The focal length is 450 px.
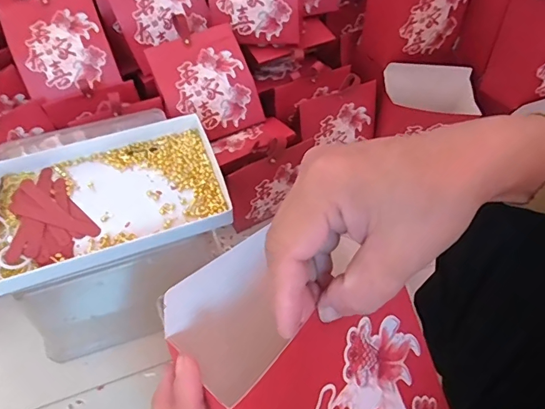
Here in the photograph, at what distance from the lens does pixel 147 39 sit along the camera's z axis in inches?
30.49

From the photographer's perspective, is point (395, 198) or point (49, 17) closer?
point (395, 198)

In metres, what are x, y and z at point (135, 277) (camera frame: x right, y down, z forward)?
(-0.220, 0.119, 0.727)

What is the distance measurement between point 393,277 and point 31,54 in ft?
2.50

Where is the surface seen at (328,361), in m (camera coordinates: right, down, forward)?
(0.030, 0.083, 0.232)

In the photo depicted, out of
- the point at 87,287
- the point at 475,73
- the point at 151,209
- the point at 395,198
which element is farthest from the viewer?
the point at 475,73

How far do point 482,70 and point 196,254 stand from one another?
58.2 cm

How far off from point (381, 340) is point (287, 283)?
0.10 metres

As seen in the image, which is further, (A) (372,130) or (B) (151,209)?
(A) (372,130)

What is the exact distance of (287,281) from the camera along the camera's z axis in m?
0.20

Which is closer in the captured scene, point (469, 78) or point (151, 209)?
point (151, 209)

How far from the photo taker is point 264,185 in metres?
0.73

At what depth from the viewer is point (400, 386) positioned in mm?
272

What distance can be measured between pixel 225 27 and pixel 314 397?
673 mm

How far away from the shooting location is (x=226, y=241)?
0.80 metres

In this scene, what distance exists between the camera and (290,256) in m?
0.19

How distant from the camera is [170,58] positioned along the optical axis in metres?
0.74

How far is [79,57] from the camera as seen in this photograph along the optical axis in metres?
0.77

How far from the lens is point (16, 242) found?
54.6 cm

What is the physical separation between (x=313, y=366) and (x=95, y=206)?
0.45 meters

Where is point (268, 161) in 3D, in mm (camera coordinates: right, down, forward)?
(-5, -67, 702)

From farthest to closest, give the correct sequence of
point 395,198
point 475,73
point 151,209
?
1. point 475,73
2. point 151,209
3. point 395,198
